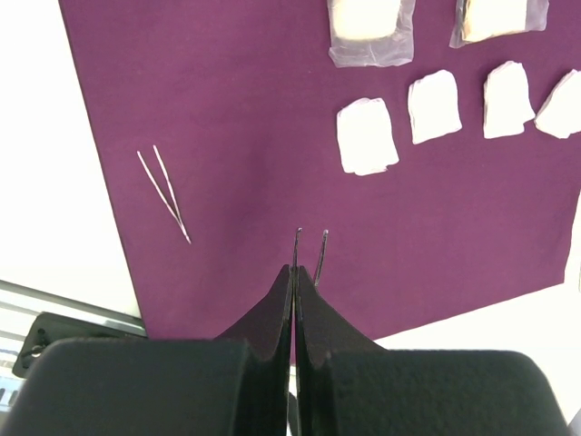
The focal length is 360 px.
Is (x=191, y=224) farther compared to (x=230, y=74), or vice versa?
(x=191, y=224)

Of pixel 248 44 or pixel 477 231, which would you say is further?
pixel 477 231

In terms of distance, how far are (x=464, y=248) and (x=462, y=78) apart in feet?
0.71

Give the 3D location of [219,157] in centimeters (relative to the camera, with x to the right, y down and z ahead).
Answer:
(-7.5, -6.1, 34.5)

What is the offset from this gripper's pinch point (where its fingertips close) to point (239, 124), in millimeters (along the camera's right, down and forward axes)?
(-54, -113, 192)

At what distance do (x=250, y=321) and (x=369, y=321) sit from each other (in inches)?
16.06

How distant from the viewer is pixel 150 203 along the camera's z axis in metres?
0.34

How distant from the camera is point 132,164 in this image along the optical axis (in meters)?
0.32

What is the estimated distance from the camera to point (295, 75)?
13.50 inches

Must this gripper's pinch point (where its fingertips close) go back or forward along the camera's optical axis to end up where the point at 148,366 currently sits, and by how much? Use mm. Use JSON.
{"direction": "back", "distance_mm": 118}

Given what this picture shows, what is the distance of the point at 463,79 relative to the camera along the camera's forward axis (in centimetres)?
39.8

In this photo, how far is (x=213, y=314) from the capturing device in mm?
394

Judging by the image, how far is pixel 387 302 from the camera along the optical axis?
0.47 meters

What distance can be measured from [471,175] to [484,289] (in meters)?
0.18

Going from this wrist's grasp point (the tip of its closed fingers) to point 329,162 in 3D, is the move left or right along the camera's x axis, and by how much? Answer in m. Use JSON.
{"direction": "right", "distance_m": 0.037}

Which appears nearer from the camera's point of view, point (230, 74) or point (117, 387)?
point (117, 387)

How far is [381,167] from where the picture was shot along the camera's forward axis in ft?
1.25

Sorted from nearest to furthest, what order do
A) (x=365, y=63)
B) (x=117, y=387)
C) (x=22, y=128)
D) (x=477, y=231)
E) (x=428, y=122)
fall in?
1. (x=117, y=387)
2. (x=22, y=128)
3. (x=365, y=63)
4. (x=428, y=122)
5. (x=477, y=231)

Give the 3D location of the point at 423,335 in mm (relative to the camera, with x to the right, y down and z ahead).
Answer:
(181, 164, 502)

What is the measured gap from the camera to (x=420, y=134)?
0.40 meters

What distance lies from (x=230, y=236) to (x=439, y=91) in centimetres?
27.4

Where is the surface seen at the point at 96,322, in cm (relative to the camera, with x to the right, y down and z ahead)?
(-20.5, 10.5, 36.0)

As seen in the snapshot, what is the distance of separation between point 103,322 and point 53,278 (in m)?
0.07

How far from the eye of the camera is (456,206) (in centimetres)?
45.1

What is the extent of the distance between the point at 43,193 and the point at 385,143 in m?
0.33

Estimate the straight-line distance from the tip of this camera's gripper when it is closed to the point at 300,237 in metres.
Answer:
0.25

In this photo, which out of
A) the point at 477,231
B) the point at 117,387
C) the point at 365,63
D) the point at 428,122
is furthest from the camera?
the point at 477,231
